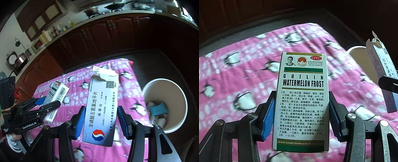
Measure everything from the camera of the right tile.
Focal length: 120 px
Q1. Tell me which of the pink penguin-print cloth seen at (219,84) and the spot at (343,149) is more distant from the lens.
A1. the pink penguin-print cloth seen at (219,84)

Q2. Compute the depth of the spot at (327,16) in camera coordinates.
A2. approx. 135.1 centimetres

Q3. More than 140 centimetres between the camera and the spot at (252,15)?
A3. no

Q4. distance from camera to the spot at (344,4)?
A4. approx. 105.6 centimetres

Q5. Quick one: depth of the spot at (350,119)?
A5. approx. 7.4 centimetres

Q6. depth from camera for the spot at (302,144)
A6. approx. 8.9 centimetres

